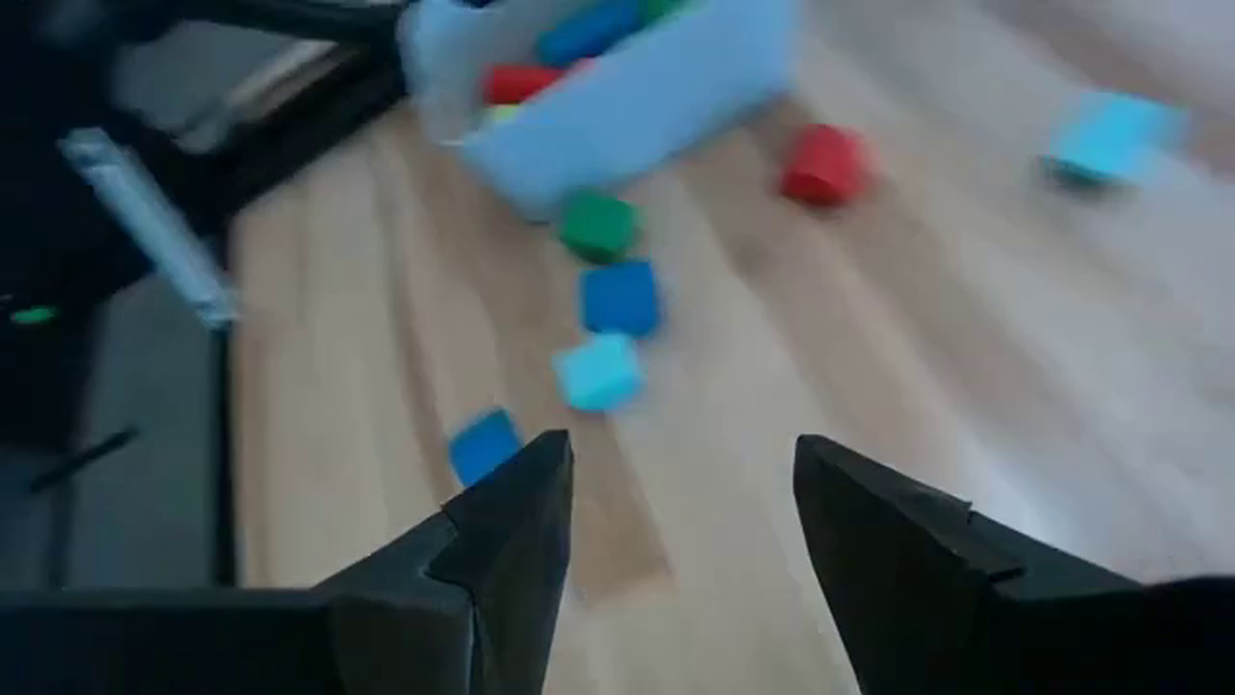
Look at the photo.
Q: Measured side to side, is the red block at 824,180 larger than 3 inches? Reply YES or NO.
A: NO.
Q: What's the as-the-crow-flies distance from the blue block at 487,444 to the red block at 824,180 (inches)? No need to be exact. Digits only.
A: 8
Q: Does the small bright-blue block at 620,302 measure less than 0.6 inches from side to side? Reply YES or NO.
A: NO.
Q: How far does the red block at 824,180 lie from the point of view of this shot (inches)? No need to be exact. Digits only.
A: 12
